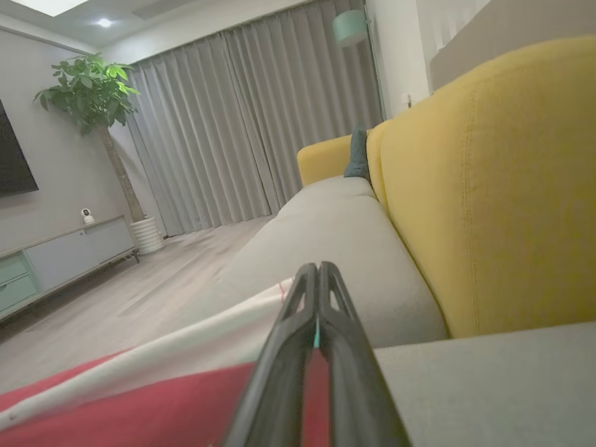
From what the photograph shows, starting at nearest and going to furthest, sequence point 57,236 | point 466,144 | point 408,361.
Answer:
point 408,361 < point 466,144 < point 57,236

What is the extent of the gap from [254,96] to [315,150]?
4.497ft

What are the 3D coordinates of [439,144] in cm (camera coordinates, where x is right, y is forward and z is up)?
(20.3, 43.6, 11.2)

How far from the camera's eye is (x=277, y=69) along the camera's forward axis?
360.0 centimetres

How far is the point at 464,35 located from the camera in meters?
1.028

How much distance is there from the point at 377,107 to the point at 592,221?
3.468 metres

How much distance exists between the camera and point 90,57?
126.35 inches

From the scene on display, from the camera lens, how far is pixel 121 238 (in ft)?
9.770

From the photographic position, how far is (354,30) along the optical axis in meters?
2.816

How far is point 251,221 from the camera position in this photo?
376.0cm

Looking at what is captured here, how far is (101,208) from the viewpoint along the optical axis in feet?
10.496

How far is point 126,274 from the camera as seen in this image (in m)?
2.729

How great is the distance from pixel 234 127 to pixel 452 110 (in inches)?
143.52

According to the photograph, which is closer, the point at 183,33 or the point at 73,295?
the point at 73,295

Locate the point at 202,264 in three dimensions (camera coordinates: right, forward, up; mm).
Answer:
(-745, 2409, -324)

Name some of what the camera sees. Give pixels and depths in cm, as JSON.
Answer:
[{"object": "TV cabinet", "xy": [10, 279], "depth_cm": 197.9}]

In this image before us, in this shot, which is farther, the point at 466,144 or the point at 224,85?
the point at 224,85

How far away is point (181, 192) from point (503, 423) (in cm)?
418.9
